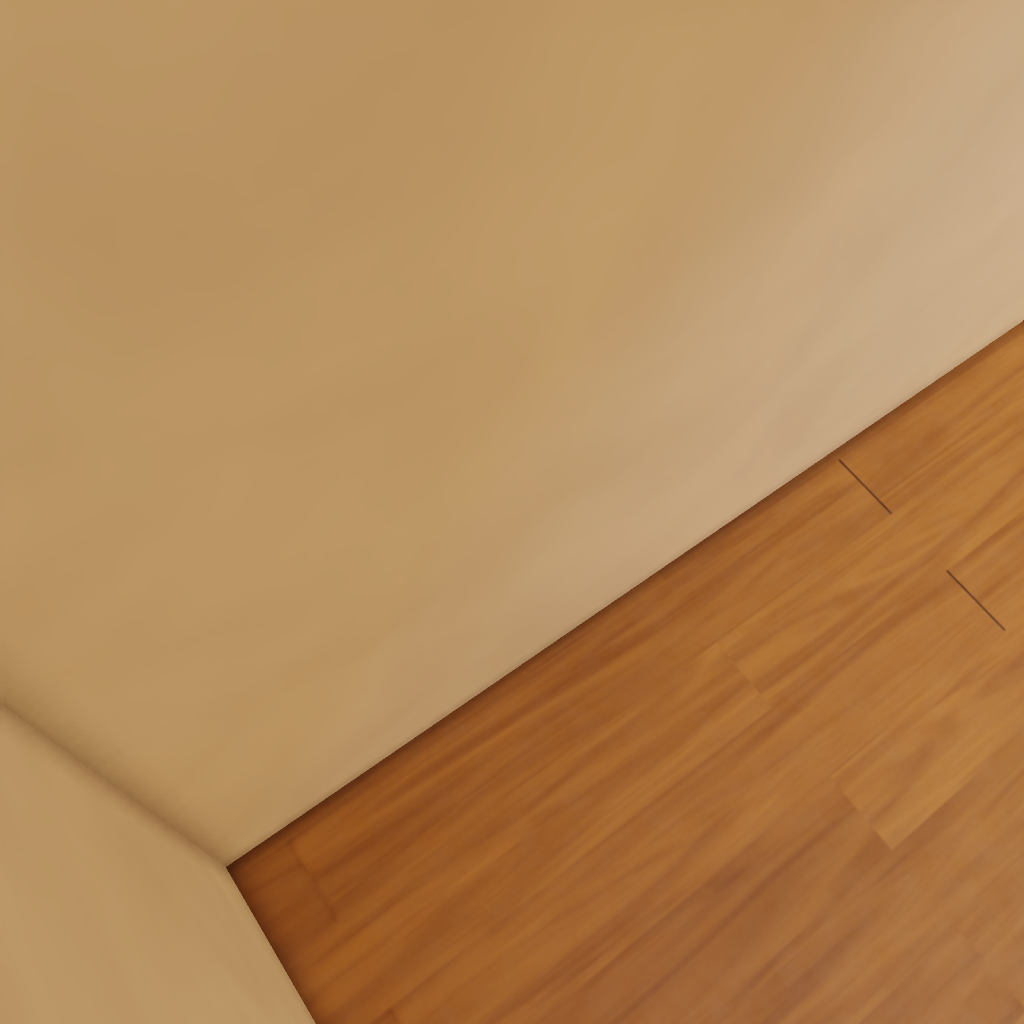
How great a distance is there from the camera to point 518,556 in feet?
3.84

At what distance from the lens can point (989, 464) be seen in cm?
189.1

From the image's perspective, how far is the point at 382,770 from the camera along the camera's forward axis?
153.9 centimetres

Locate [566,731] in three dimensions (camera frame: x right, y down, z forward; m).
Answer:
(0.089, 0.357, 1.590)

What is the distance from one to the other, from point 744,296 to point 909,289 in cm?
47.9

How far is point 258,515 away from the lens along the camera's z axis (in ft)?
2.34

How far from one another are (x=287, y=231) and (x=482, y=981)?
122.8 cm

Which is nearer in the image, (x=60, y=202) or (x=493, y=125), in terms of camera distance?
(x=60, y=202)

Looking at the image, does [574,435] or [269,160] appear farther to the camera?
[574,435]

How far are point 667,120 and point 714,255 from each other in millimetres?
224

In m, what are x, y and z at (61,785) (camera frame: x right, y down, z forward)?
(-0.334, 0.203, 0.725)

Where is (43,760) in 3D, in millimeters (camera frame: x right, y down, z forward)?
(-344, 182, 717)

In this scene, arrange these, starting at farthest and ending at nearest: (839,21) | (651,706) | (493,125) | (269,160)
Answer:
(651,706)
(839,21)
(493,125)
(269,160)

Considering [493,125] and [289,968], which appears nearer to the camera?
[493,125]

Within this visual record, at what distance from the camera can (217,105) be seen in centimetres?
42.0

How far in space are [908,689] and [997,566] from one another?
0.32m

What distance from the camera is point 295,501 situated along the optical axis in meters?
0.73

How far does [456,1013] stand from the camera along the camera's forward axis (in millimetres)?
1391

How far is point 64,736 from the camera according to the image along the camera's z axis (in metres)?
0.79

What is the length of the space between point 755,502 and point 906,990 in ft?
2.69

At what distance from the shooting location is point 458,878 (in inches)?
58.04

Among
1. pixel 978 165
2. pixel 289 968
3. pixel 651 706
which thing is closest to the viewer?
pixel 978 165

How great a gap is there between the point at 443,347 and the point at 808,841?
1.18 metres
